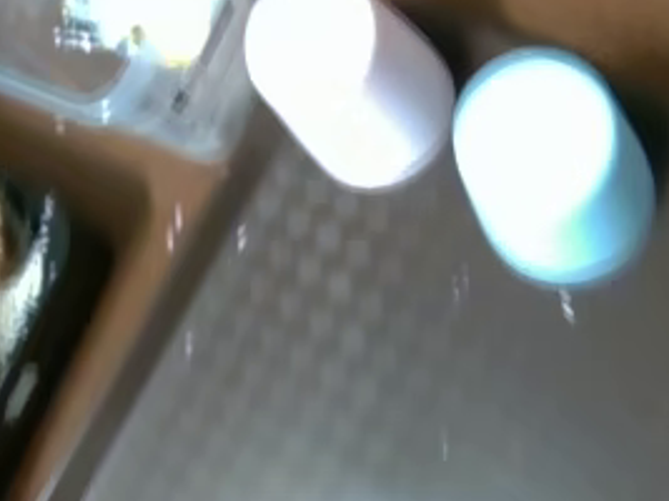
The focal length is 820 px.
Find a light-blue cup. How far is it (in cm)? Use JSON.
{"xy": [552, 161], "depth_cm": 27.5}
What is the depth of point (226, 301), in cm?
39.4
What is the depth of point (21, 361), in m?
0.39
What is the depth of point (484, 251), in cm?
36.0
